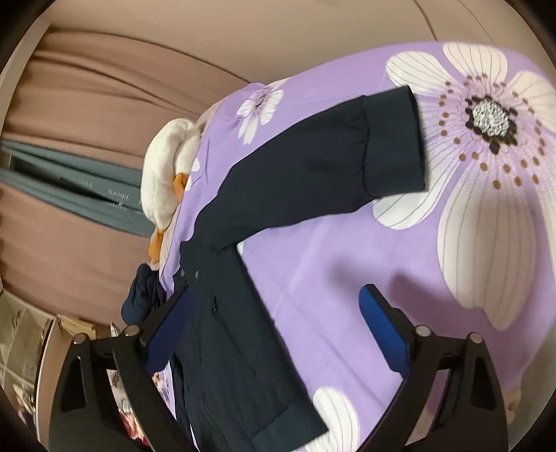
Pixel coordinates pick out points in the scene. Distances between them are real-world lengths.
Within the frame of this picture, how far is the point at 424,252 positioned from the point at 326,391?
0.13 metres

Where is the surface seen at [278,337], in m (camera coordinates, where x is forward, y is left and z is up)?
(0.196, 0.001, -0.111)

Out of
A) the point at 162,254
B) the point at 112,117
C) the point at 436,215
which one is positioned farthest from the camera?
the point at 112,117

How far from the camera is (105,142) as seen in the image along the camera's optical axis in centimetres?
92.9

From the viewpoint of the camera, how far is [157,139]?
0.65 metres

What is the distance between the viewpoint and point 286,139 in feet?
0.77

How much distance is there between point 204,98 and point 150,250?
973 mm

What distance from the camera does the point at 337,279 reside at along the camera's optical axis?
0.16 m

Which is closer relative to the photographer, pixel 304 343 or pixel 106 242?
pixel 304 343

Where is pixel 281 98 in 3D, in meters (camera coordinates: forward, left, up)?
(0.334, -0.005, 0.231)

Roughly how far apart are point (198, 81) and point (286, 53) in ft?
2.06

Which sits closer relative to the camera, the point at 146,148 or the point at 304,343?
the point at 304,343

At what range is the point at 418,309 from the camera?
0.10m

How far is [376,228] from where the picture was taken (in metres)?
0.15

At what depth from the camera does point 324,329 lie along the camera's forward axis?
15.7 cm

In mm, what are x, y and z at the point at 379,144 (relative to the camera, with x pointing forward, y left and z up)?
(145, -78, 64)

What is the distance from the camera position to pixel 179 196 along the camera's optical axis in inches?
28.90

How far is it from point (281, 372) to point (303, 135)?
0.24m

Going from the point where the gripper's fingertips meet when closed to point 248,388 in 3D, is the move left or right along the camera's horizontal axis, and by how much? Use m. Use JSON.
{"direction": "left", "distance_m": 0.037}

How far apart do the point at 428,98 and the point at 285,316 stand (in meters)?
0.24

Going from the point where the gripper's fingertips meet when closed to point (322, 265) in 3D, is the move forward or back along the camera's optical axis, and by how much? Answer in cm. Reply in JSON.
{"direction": "forward", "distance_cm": 5.1}

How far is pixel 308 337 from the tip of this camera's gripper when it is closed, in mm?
75

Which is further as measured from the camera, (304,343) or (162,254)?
(162,254)

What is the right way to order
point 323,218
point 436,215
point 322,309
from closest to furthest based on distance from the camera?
point 436,215
point 322,309
point 323,218

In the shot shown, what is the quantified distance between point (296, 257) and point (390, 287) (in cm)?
10.3

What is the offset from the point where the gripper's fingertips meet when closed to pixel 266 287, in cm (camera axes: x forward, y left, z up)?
(10.6, 1.6, -3.2)

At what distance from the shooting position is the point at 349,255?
0.16m
